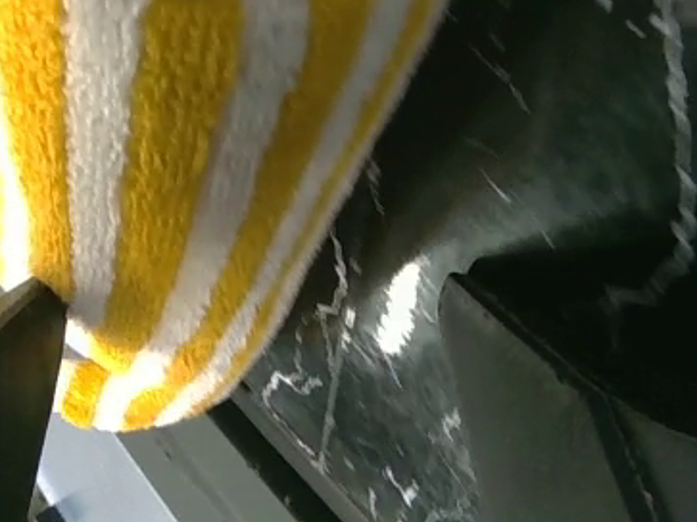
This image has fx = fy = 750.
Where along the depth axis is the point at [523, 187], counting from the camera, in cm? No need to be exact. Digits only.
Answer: 13
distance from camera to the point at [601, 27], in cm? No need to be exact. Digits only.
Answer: 11
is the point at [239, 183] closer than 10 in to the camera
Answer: yep
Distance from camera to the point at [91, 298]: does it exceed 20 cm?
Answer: nope
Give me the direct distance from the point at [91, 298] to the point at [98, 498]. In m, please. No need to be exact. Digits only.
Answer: 0.47
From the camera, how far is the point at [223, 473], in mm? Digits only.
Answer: 310
